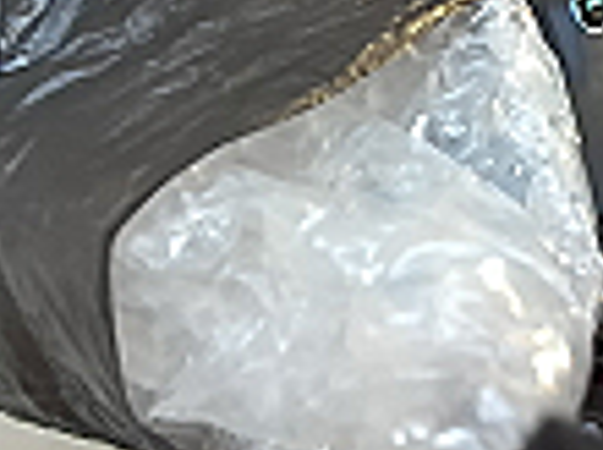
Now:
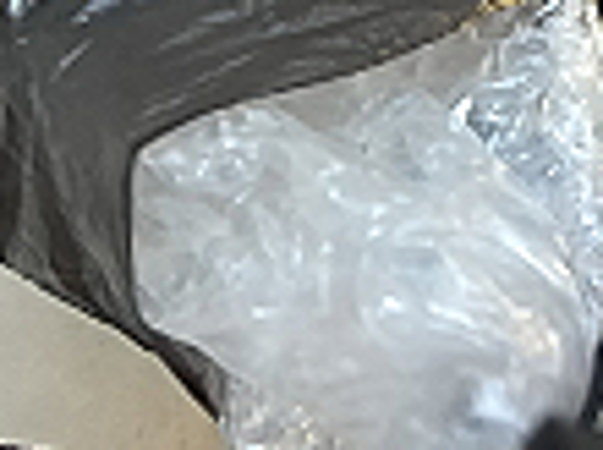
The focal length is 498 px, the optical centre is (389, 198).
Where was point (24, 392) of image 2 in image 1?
out of view
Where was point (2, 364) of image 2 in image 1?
out of view
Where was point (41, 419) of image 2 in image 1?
out of view
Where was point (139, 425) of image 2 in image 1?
out of view
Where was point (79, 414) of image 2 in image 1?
out of view
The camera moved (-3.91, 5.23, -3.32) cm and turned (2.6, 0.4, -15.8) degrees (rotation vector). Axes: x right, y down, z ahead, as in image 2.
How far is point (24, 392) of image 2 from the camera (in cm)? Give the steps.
Match in image 1: out of view, so can't triangulate
Depth by eye ≈ 65.8 cm
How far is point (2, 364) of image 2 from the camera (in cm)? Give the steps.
Match in image 1: out of view, so can't triangulate
Depth by eye ≈ 65.0 cm
